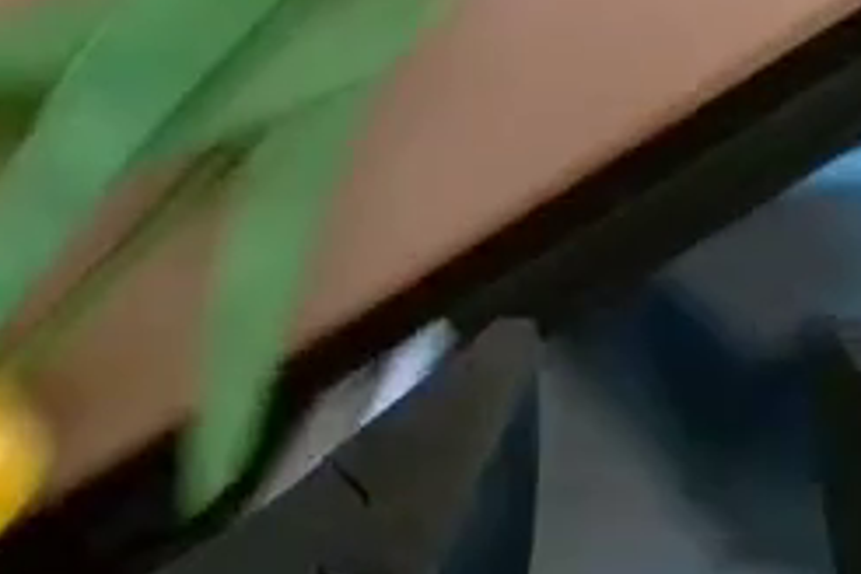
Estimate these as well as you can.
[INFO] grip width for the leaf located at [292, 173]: 1.8 centimetres.
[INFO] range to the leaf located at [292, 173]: 23.5 centimetres.
